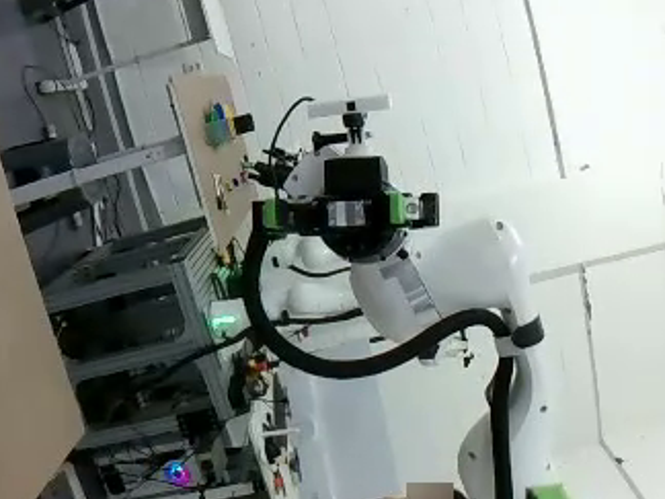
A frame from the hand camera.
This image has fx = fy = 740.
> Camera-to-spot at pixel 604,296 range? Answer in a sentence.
It's roughly 12.6 ft from the lens.
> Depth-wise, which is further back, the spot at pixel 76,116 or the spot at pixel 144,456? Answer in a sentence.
The spot at pixel 76,116 is farther.
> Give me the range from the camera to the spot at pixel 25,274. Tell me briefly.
Somewhere near 3.2 ft.
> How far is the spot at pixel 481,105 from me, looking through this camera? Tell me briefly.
Roughly 12.1 ft from the viewpoint.
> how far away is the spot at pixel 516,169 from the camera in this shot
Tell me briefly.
Somewhere near 12.3 ft.
